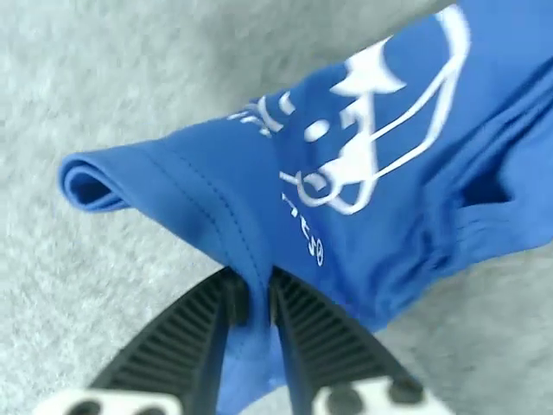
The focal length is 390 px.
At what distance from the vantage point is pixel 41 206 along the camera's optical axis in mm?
232

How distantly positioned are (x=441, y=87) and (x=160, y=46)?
0.14 meters

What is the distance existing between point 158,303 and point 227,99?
0.13 meters

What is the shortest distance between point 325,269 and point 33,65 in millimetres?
195

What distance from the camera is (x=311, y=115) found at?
0.18 m

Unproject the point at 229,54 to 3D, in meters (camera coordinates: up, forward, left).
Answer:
(0.077, 0.204, 0.020)

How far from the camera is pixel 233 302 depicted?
118 millimetres

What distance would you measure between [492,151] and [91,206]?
16.3cm

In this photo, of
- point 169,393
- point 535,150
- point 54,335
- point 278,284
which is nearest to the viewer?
point 169,393

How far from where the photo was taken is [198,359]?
0.09m

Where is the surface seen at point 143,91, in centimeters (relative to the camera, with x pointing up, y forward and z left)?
(6.1, 21.3, 6.7)

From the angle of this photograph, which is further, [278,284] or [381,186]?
[381,186]

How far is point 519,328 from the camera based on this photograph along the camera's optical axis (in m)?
0.23

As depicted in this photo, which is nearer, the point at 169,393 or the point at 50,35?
the point at 169,393

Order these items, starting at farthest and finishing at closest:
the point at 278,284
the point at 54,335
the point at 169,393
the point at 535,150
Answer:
the point at 54,335
the point at 535,150
the point at 278,284
the point at 169,393

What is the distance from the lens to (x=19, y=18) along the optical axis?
22.0 cm

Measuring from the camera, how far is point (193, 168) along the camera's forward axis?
0.12 metres

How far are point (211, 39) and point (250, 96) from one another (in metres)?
0.04

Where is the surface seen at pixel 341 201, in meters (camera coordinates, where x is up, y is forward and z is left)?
(0.001, 0.181, -0.034)

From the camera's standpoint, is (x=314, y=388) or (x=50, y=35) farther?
(x=50, y=35)

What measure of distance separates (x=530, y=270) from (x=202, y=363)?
0.21 metres

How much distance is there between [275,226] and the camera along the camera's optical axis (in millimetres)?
145

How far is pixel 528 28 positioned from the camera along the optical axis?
0.17m
